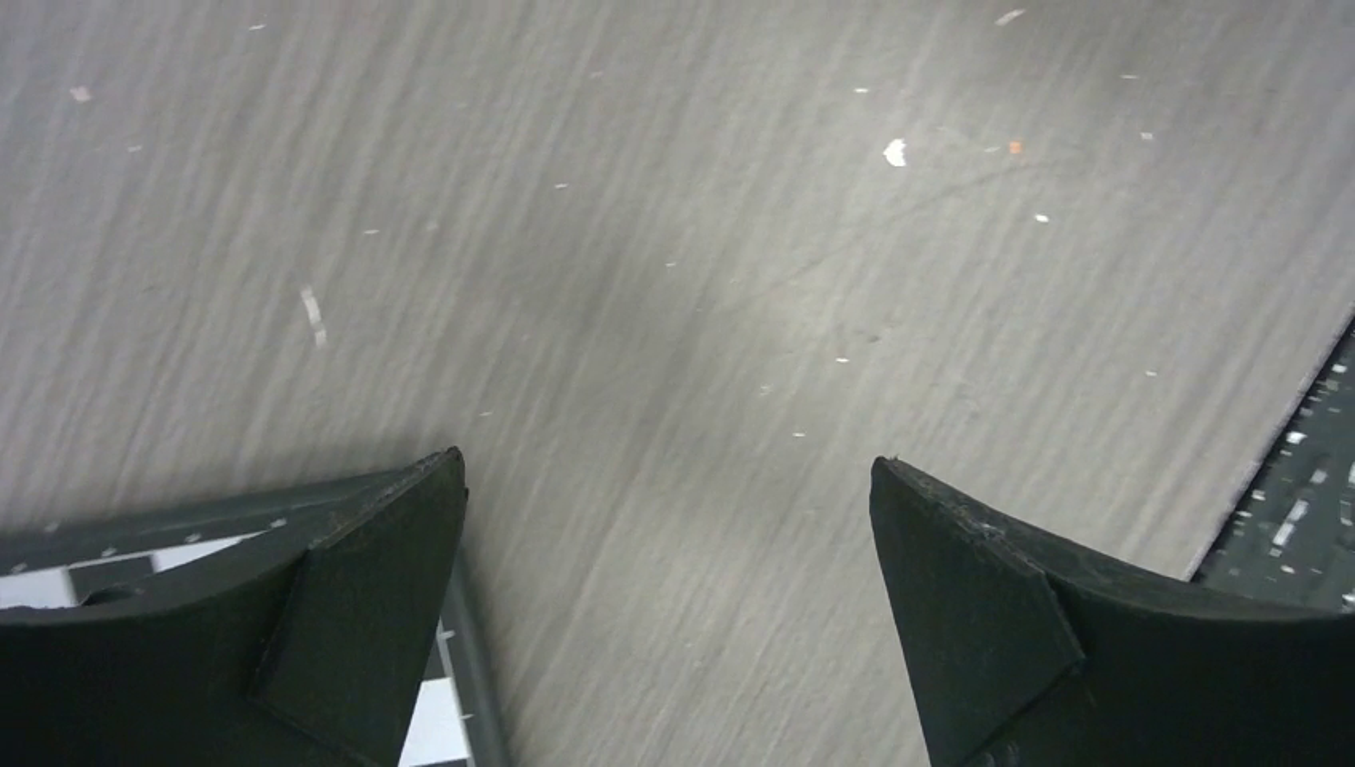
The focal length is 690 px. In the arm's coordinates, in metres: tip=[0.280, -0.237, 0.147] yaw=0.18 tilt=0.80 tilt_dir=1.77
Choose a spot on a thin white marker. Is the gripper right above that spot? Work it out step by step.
Thin white marker: pixel (307, 294)
Where the gripper would land: (679, 406)
Offset right in the image ≈ -0.151 m
Offset up in the image ≈ 0.046 m
Image right, in the arm's axes = (cos(yaw), sin(yaw)) = (cos(0.18), sin(0.18)) = (0.984, 0.179)
Image up, in the arm's axes = (-sin(yaw), cos(yaw)) = (-0.179, 0.984)
Move = offset right × image right + offset up × image up = -0.151 × (0.984, 0.179) + 0.046 × (-0.179, 0.984) = (-0.157, 0.018) m
Goal = tip + move = (0.280, -0.237) + (-0.157, 0.018) = (0.123, -0.219) m
Length of the move = √((-0.157)² + 0.018²) = 0.158 m
Lined up (within 0.02 m)? 0.158 ≥ 0.02, so no
